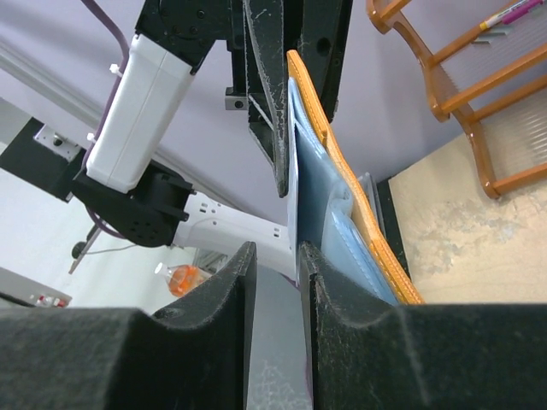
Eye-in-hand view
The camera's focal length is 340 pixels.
**Question:** the depth at the point at (126, 213)?
A: 15.4 inches
B: 30.2 inches
C: 59.3 inches
D: 7.9 inches
**Answer:** A

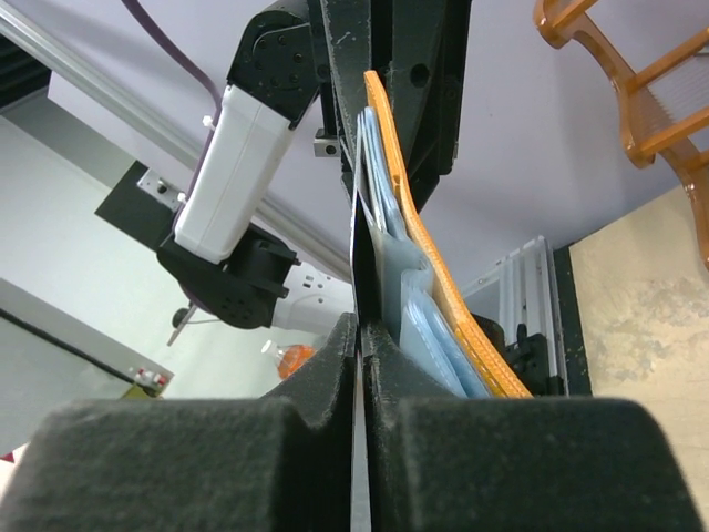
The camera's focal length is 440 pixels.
**Question:** the depth at the point at (620, 160)?
A: 46.7 inches
B: 23.0 inches
C: 192.6 inches
D: 94.9 inches
**Answer:** B

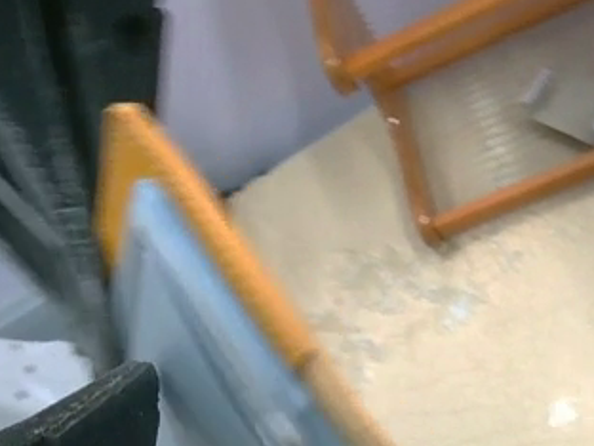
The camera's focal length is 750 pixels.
**Question:** the depth at the point at (19, 389)?
A: 16.7 inches
B: 28.3 inches
**Answer:** A

